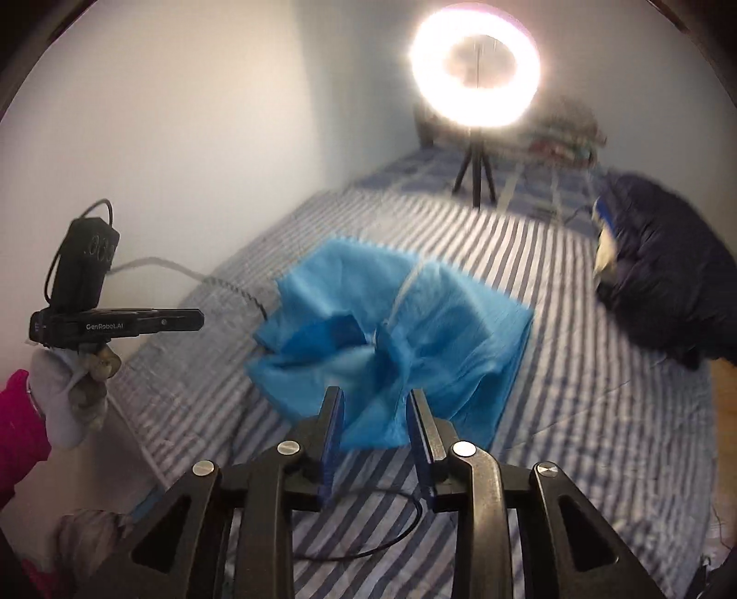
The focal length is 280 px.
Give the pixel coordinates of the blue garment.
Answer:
(406, 323)

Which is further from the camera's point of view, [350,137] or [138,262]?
[350,137]

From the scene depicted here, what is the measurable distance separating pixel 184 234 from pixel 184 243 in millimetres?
18

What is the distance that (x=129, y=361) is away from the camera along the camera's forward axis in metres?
0.429

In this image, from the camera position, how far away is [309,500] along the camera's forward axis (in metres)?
0.064

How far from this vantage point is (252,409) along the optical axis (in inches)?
13.59

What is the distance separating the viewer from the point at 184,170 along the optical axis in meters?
0.396

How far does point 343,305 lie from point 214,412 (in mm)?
254

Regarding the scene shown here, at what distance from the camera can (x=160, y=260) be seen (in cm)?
42.6

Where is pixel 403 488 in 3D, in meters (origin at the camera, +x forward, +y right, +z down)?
(0.257, 0.041, 0.196)

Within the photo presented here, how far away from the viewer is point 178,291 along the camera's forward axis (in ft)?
1.575

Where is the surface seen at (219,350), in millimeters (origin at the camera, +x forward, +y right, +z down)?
(431, -253, 71)

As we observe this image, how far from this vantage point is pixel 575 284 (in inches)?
13.66

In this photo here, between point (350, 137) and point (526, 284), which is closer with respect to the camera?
point (526, 284)

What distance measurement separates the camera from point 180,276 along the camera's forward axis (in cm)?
47.4

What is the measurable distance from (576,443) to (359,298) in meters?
0.340

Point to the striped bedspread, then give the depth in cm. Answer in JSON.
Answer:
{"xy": [576, 415], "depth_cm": 24.7}

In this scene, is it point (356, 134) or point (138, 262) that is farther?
point (356, 134)

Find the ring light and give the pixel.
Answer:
[475,69]

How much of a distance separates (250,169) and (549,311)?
0.625m
